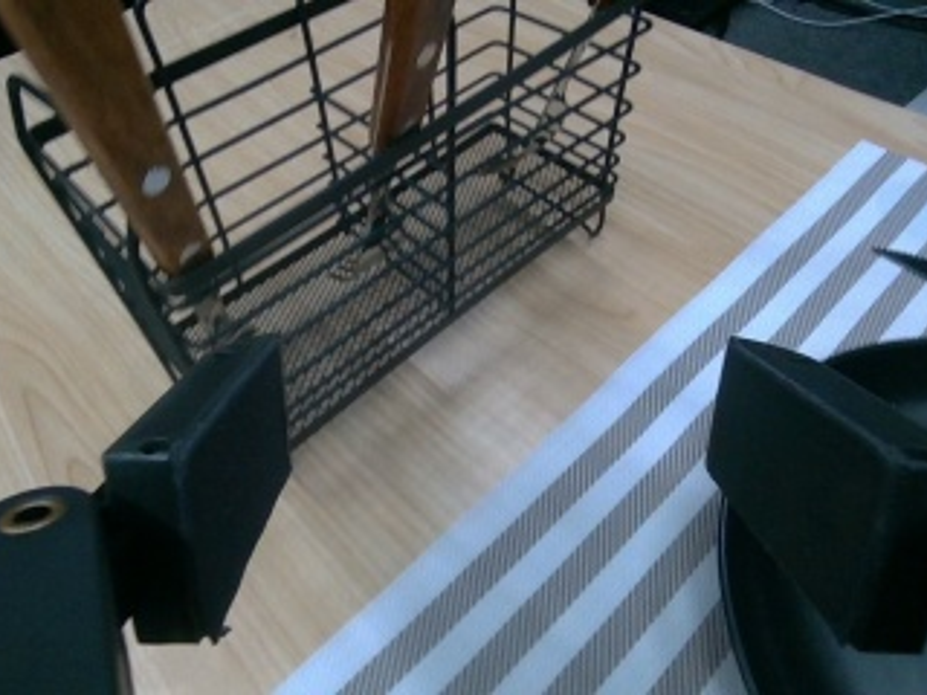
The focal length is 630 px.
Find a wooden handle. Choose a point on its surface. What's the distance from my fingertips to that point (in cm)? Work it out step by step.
Where the fingertips would meet: at (486, 383), depth ≈ 11.2 cm
Wooden handle: at (401, 94), depth ≈ 15.6 cm
Forward = object depth - fingertip depth = 15.6 - 11.2 = 4.4 cm
Right of the fingertips ≈ -1.8 cm
Down from the fingertips ≈ -6.9 cm
Total distance = sqrt(forward^2 + right^2 + down^2) = sqrt(4.4^2 + (-1.8)^2 + (-6.9)^2) = 8.4 cm
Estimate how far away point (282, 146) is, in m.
0.386
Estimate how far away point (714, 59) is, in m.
0.423
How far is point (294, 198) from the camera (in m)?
0.354
